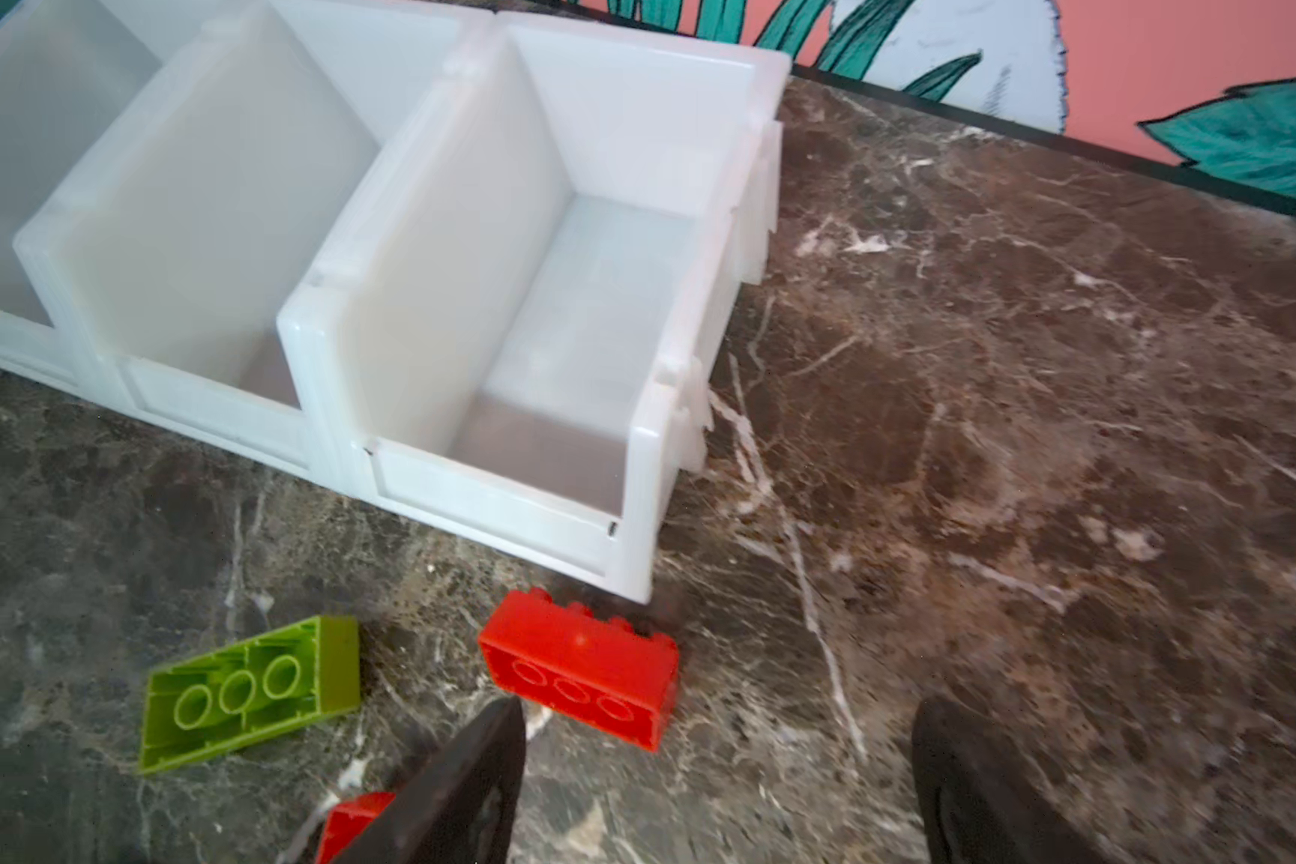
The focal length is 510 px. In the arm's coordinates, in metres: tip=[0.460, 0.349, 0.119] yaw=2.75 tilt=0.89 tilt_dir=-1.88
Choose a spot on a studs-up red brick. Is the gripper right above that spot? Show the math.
Studs-up red brick: pixel (572, 662)
Where the gripper would land: (735, 699)
Gap right in the picture: about -0.050 m
Gap up in the picture: about 0.011 m
Picture right, in the arm's axes = (cos(yaw), sin(yaw)) = (cos(2.75), sin(2.75)) = (-0.924, 0.382)
Picture up, in the arm's axes = (-sin(yaw), cos(yaw)) = (-0.382, -0.924)
Move = gap right * picture right + gap up * picture up = -0.050 * (-0.924, 0.382) + 0.011 * (-0.382, -0.924) = (0.042, -0.029) m
Goal = tip + move = (0.460, 0.349) + (0.042, -0.029) = (0.502, 0.320) m
Length of the move = sqrt(0.042^2 + (-0.029)^2) = 0.051 m
Lined up (within 0.02 m)? 0.051 >= 0.02, so no
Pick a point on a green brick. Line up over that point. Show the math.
Green brick: pixel (277, 680)
Where the gripper would land: (735, 699)
Gap right in the picture: about -0.164 m
Gap up in the picture: about 0.007 m
Picture right, in the arm's axes = (cos(yaw), sin(yaw)) = (cos(2.75), sin(2.75)) = (-0.924, 0.382)
Picture up, in the arm's axes = (-sin(yaw), cos(yaw)) = (-0.382, -0.924)
Move = gap right * picture right + gap up * picture up = -0.164 * (-0.924, 0.382) + 0.007 * (-0.382, -0.924) = (0.149, -0.069) m
Goal = tip + move = (0.460, 0.349) + (0.149, -0.069) = (0.609, 0.280) m
Length of the move = sqrt(0.149^2 + (-0.069)^2) = 0.164 m
Lined up to begin with (within 0.02 m)? 0.164 >= 0.02, so no
